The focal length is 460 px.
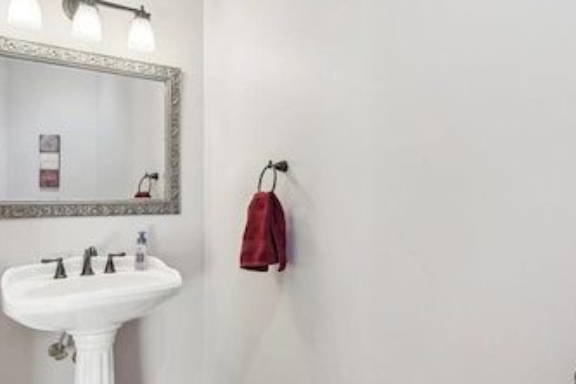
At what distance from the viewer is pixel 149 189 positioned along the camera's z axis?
2287 mm

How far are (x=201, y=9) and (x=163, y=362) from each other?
183cm

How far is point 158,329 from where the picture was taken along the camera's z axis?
2.31 metres

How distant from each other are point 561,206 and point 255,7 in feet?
5.01

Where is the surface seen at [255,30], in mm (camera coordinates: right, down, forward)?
(-138, -709, 2038)

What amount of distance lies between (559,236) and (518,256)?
114 millimetres

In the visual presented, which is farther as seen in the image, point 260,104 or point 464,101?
point 260,104

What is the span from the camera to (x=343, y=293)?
5.28ft

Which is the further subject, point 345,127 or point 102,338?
point 102,338

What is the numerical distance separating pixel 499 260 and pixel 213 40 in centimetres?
178

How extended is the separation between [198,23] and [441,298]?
1.87 meters

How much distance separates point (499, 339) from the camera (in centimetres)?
115

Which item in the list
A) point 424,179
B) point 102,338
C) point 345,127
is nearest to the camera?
point 424,179

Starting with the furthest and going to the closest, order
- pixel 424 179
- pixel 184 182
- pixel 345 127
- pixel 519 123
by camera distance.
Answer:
1. pixel 184 182
2. pixel 345 127
3. pixel 424 179
4. pixel 519 123

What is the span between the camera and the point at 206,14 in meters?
2.42

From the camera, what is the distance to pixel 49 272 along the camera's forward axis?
6.59ft

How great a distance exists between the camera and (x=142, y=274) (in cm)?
210

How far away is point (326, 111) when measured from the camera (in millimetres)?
1666

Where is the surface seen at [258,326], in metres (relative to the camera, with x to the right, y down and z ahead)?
(-0.13, 0.60, 2.04)

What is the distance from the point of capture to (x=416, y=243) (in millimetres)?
1351

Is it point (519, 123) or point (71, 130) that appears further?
point (71, 130)

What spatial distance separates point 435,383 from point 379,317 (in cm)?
26

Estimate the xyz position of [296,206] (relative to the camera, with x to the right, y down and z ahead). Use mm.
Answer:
(39, 60, 1817)
